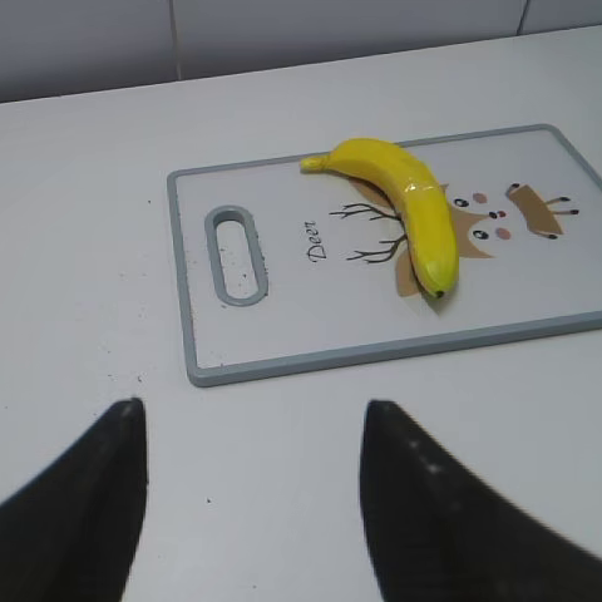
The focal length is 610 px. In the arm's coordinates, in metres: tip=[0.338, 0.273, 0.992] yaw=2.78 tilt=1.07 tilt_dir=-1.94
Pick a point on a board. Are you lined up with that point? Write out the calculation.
Board: at (339, 353)
Going straight down, the gripper lands: below the picture
Error right in the picture: about 0.069 m
Error up in the picture: about 0.183 m
Picture right, in the arm's axes = (cos(yaw), sin(yaw)) = (cos(2.78), sin(2.78)) = (-0.935, 0.354)
Picture up, in the arm's axes = (-sin(yaw), cos(yaw)) = (-0.354, -0.935)
Move = error right * picture right + error up * picture up = 0.069 * (-0.935, 0.354) + 0.183 * (-0.354, -0.935) = (-0.129, -0.147) m
New position = tip + move = (0.338, 0.273) + (-0.129, -0.147) = (0.209, 0.126) m
Length of the move = sqrt((-0.129)^2 + (-0.147)^2) = 0.196 m
Lined up (within 0.02 m)? 0.196 >= 0.02, so no
